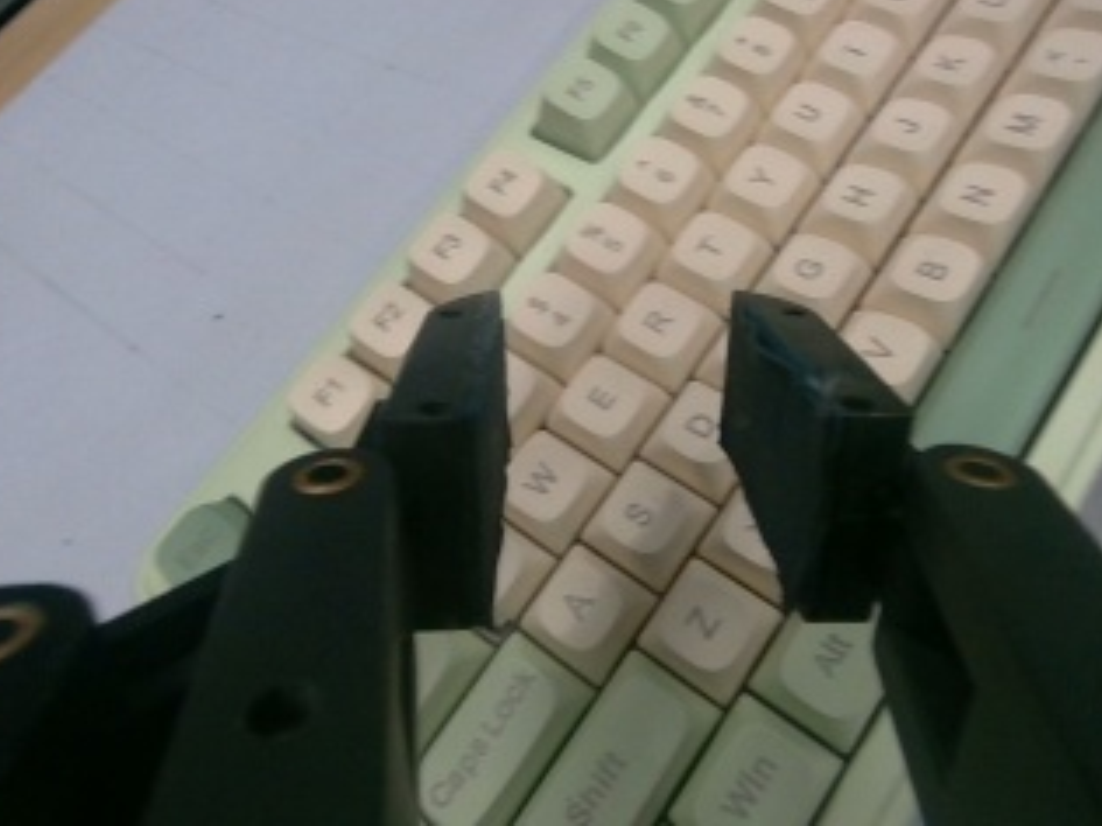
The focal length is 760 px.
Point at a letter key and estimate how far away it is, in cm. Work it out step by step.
Pixel: (659, 316)
Edge pixels: (623, 311), (699, 355)
Apparent span = sqrt((699 - 623)**2 + (355 - 311)**2) = 88 px
Physical span ~ 1.7 cm
Distance from the camera = focal length * physical span / apparent span = 760 * 1.7 / 88 = 14.7 cm
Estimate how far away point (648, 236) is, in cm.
15.2
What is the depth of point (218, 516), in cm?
14.3
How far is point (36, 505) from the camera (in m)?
0.207
